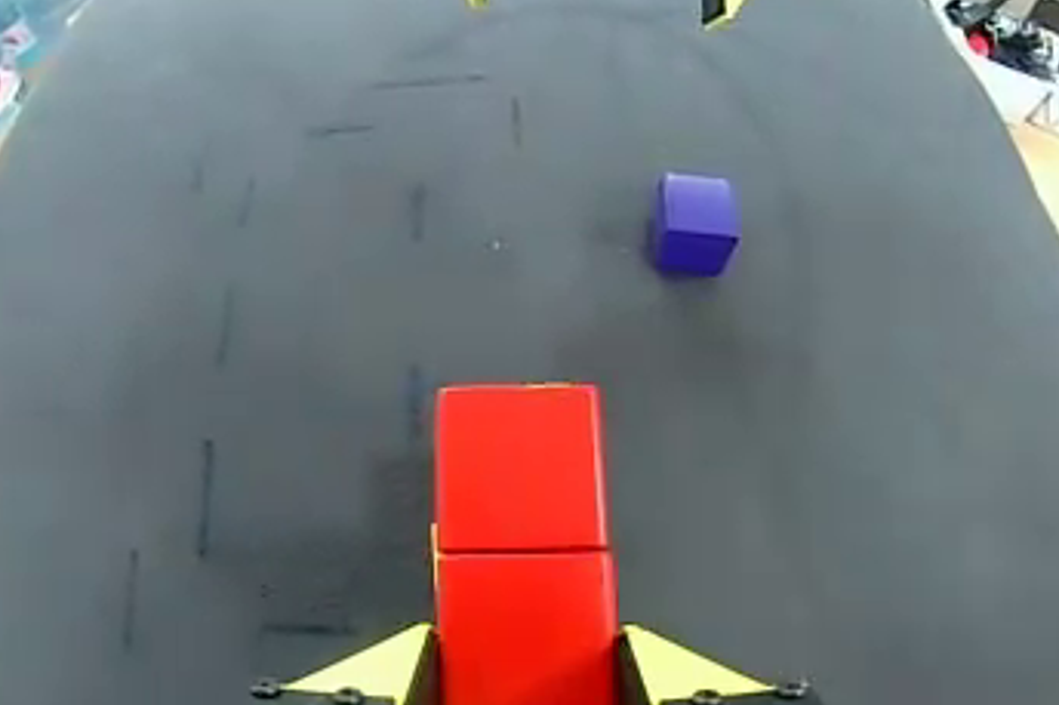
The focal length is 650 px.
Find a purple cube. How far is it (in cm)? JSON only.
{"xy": [697, 229], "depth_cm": 24.5}
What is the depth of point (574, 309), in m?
0.264
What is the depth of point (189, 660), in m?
0.203
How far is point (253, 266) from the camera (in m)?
0.269
